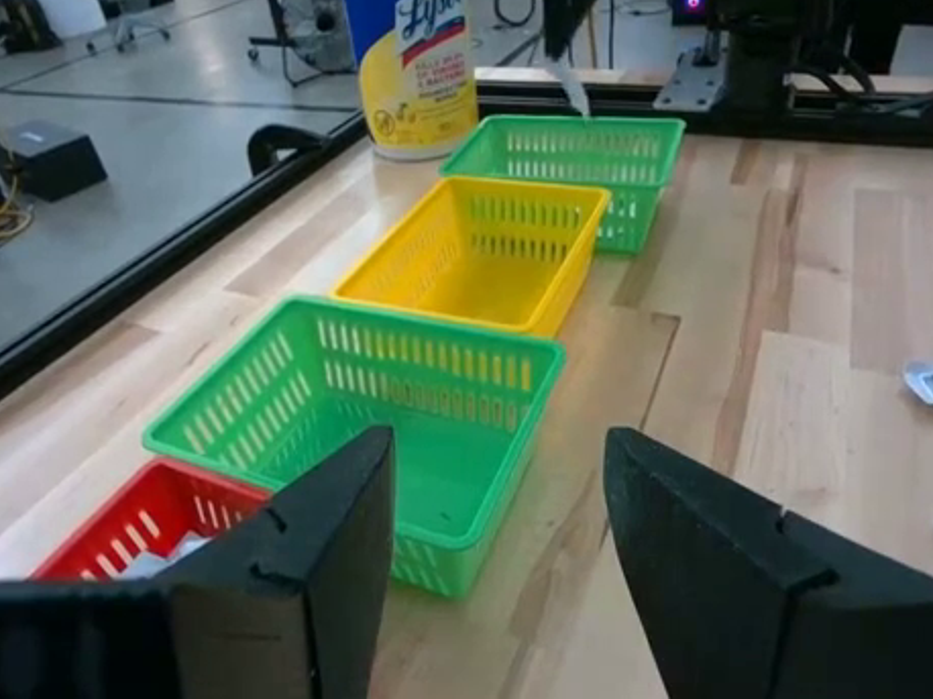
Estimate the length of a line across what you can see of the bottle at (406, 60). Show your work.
True span: about 9.8 cm
Opposite edges: (357, 65), (469, 54)
Span in pixels = sqrt((469 - 357)^2 + (65 - 54)^2) = 113 px
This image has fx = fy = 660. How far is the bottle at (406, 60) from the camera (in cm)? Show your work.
Depth = focal length * true span / span in pixels = 660 * 9.8 / 113 = 57.2 cm
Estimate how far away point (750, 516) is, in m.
0.073
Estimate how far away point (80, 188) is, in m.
2.965
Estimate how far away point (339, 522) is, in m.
0.071
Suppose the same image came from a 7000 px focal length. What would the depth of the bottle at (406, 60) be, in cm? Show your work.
Depth = focal length * true span / span in pixels = 7000 * 9.8 / 113 = 607.1 cm
